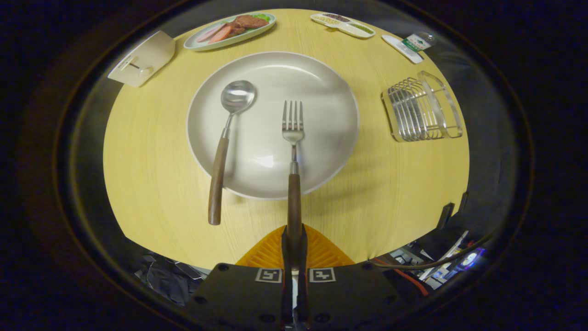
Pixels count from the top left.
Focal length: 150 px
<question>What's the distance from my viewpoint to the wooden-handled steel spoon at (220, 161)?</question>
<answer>144 mm</answer>
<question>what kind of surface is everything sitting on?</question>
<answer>it's all on a light yellowish tabletop with a wood-like look.</answer>
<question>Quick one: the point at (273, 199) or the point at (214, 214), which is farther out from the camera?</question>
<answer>the point at (273, 199)</answer>
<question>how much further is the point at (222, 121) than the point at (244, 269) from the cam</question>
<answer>105 mm</answer>
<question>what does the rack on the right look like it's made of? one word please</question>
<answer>metal</answer>
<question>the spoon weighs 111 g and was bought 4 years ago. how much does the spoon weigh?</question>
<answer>the spoon weighs 111 g.</answer>
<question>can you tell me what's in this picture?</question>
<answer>a fisheye view of a table with a spoon and fork on a big pale plate, a wire rack to the right, and a white container and some smaller dishes along the far side.</answer>
